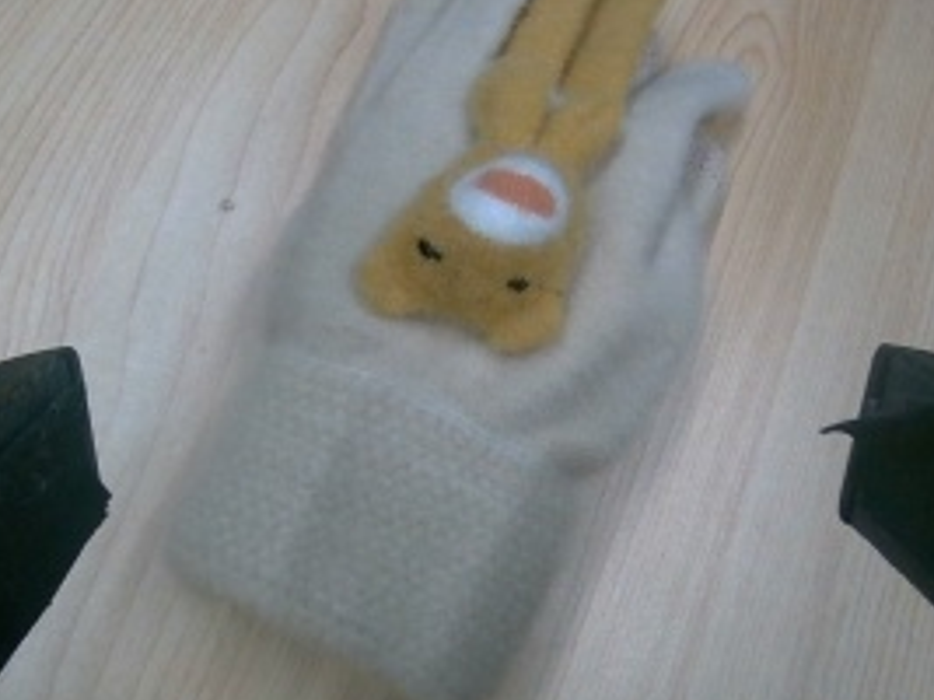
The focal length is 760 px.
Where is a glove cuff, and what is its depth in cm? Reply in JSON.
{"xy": [372, 523], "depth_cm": 14.0}
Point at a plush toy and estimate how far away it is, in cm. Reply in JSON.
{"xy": [473, 257], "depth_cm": 14.0}
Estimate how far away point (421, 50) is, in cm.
18.5
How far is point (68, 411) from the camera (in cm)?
8.0
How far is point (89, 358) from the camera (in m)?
0.187
